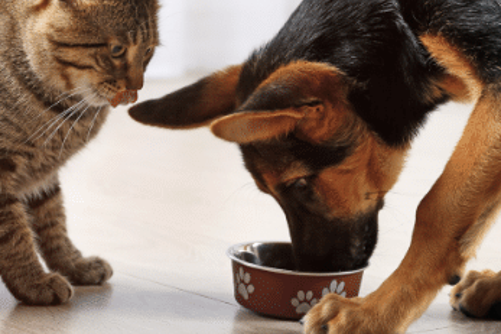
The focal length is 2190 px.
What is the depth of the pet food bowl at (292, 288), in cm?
183.4
